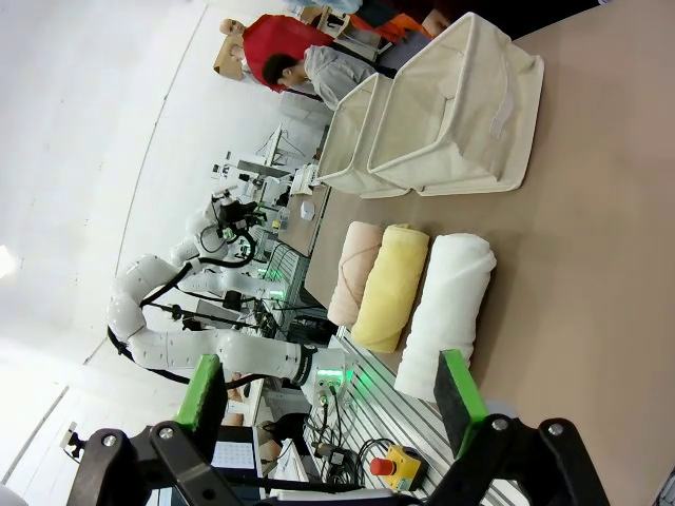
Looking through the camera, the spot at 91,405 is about 323.0 cm away.
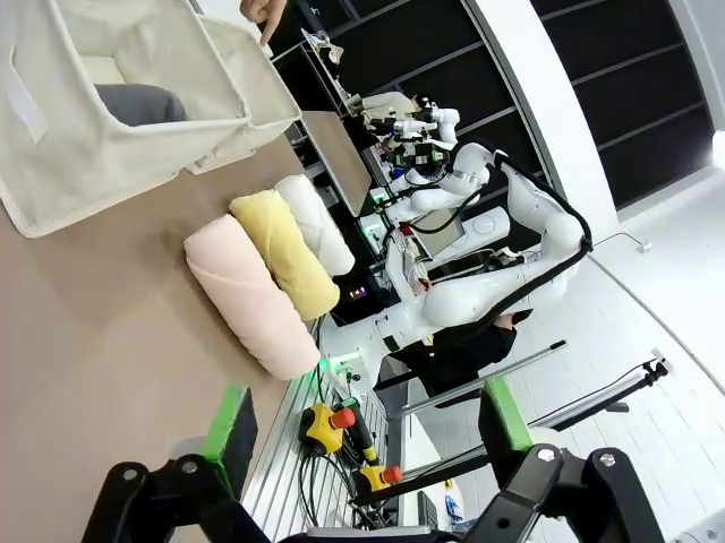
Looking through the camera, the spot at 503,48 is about 376.6 cm away.
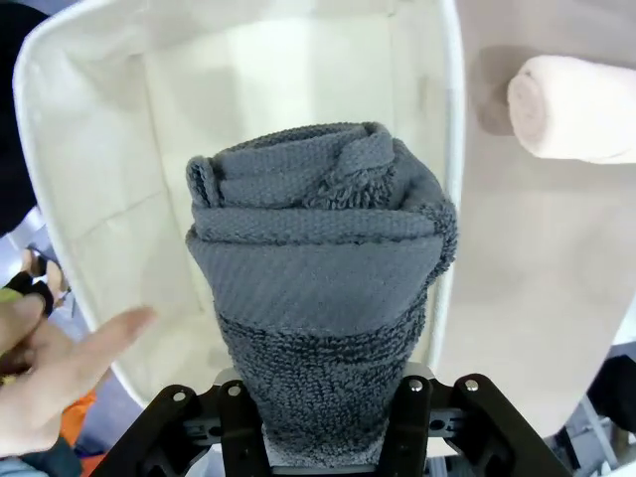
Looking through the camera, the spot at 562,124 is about 18.8 cm away.
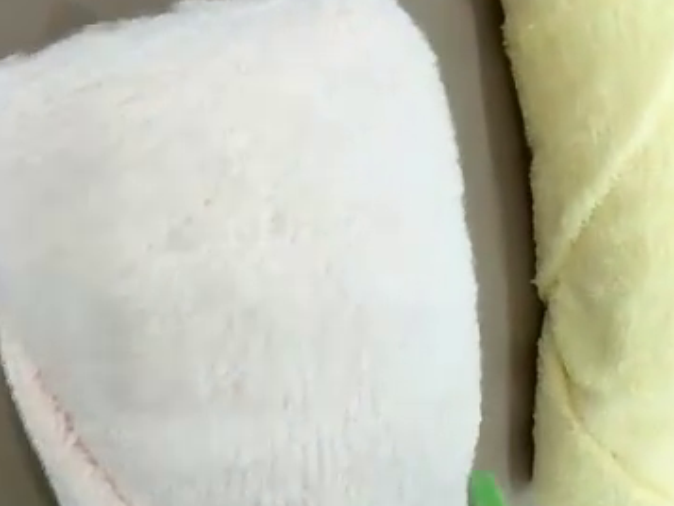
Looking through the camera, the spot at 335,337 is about 8.7 cm away.
